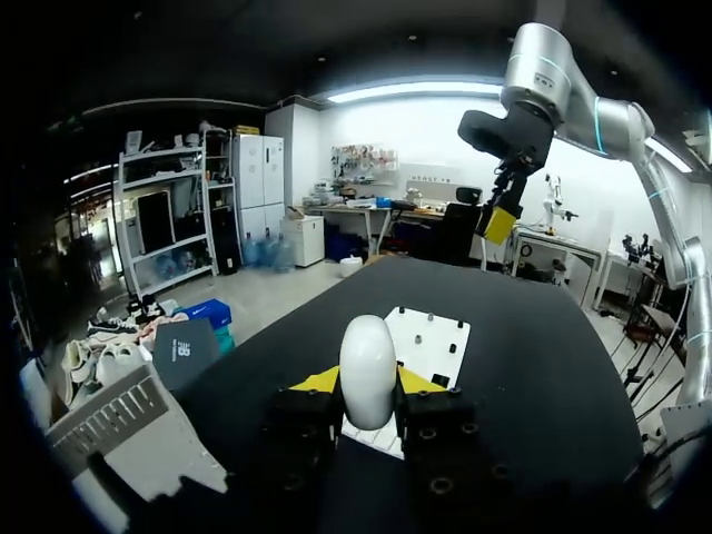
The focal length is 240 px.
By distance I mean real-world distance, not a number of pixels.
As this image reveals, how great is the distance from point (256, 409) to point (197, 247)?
3094 mm

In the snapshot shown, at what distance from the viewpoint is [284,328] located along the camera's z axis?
1.368ft

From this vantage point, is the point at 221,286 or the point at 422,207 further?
the point at 422,207

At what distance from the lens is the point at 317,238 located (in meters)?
2.995

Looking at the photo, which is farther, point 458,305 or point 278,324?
point 458,305

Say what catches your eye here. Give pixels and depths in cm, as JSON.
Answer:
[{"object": "rounded white case", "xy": [366, 373], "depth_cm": 9.0}]

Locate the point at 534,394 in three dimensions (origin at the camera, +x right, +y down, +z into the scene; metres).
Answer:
(0.239, 0.168, 0.255)

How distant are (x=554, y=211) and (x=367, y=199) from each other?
2404 millimetres

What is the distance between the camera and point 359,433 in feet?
0.718

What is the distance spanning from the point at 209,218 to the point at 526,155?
126.44 inches

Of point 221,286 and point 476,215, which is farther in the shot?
point 221,286

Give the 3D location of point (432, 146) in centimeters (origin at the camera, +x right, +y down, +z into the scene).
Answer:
(81.9, -183.8, 277.5)

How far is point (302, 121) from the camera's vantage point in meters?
3.069

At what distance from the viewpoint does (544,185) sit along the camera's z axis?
7.170 feet

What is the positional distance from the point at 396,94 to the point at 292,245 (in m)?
2.719

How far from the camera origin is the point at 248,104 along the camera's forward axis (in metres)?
2.534

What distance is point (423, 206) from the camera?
2.932 m

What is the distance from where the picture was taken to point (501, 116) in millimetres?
2190
